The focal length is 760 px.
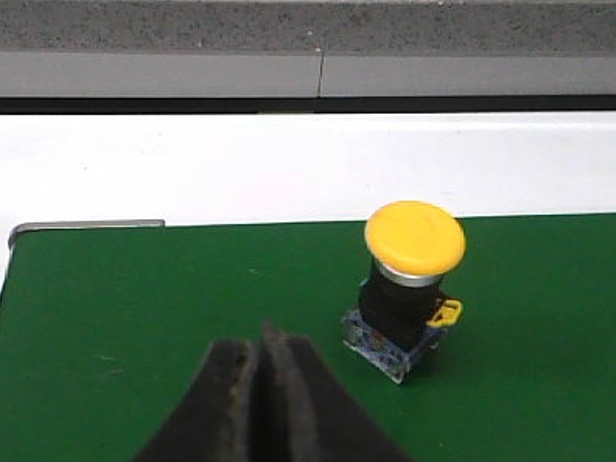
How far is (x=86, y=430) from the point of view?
309 mm

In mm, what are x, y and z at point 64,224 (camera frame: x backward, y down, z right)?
(-387, -3, -126)

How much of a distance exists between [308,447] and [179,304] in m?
0.28

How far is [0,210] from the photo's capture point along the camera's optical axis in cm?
48.6

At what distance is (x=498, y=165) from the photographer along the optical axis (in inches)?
21.77

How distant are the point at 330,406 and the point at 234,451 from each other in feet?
0.05

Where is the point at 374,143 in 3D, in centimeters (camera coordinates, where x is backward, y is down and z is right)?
(-56.2, -6.4, 4.8)

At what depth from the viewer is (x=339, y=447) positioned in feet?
0.27

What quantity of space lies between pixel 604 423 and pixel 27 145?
406mm

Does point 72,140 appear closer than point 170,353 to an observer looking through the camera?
No

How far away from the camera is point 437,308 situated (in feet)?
1.06

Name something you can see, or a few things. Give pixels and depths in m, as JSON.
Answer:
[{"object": "yellow button", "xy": [409, 282], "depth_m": 0.300}]

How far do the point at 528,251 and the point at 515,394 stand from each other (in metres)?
0.09

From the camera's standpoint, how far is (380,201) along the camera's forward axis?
1.703ft

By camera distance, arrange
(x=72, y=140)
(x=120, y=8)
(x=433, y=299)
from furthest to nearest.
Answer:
(x=72, y=140) → (x=120, y=8) → (x=433, y=299)

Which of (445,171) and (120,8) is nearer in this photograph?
(120,8)

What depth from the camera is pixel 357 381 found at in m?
0.34

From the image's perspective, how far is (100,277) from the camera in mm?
366
